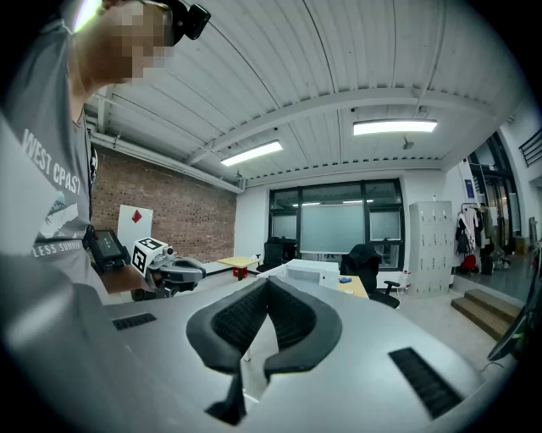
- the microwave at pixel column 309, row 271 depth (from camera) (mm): 1001
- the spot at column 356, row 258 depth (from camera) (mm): 1488
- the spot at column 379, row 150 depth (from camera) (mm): 2039
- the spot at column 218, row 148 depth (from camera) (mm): 2109
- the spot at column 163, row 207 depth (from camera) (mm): 2325
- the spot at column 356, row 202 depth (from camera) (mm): 2995
